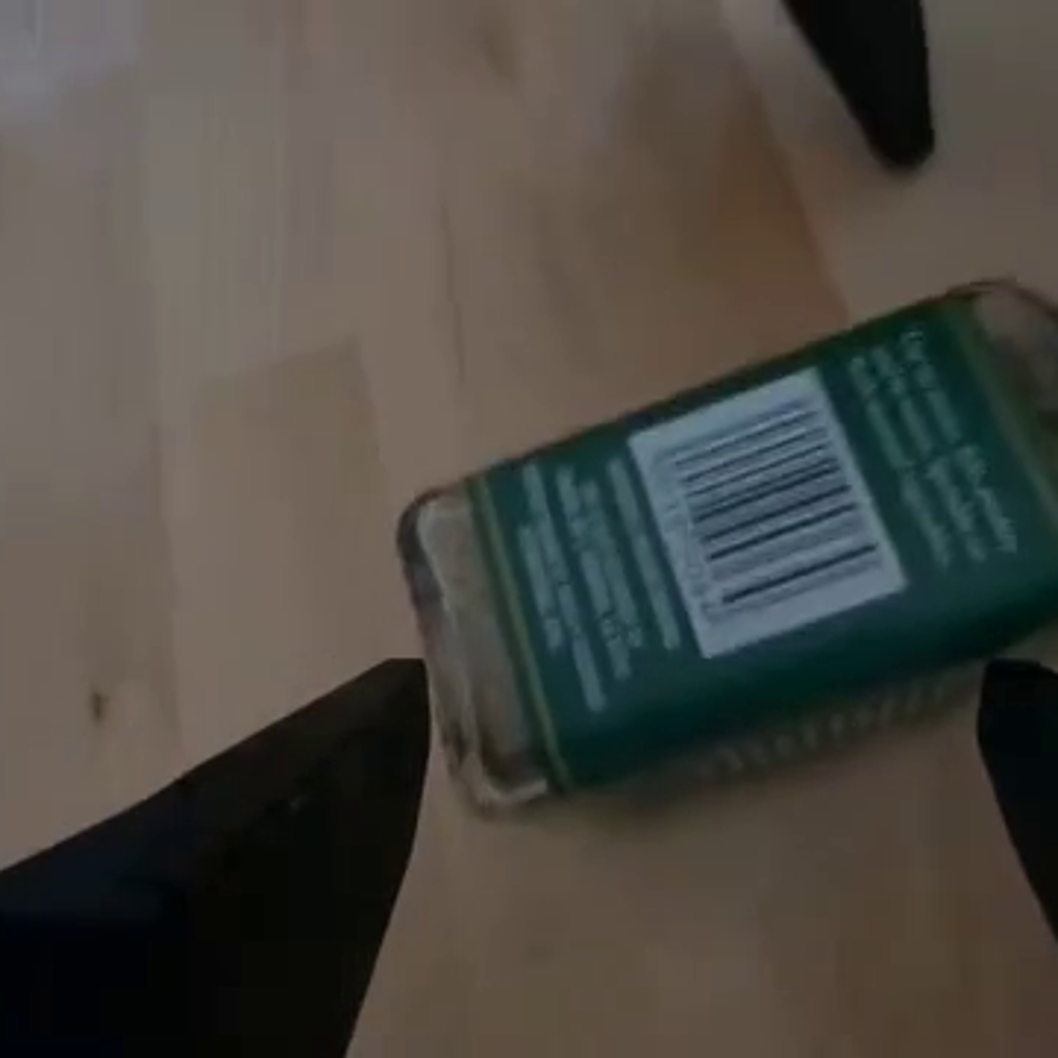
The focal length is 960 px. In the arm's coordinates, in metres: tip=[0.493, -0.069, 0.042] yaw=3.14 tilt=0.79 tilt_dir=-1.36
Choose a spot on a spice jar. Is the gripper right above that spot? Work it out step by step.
Spice jar: pixel (821, 545)
Going straight down, the gripper lands at: (712, 704)
Error right in the picture: about 0.014 m
Error up in the picture: about 0.015 m
Picture right, in the arm's axes = (cos(yaw), sin(yaw)) = (cos(3.14), sin(3.14)) = (-1.000, 0.002)
Picture up, in the arm's axes = (-sin(yaw), cos(yaw)) = (-0.002, -1.000)
Move = error right * picture right + error up * picture up = 0.014 * (-1.000, 0.002) + 0.015 * (-0.002, -1.000) = (-0.014, -0.015) m
Goal = tip + move = (0.493, -0.069) + (-0.014, -0.015) = (0.479, -0.084) m
Distance to move = sqrt((-0.014)^2 + (-0.015)^2) = 0.021 m
Lined up (within 0.02 m)? 0.021 >= 0.02, so no
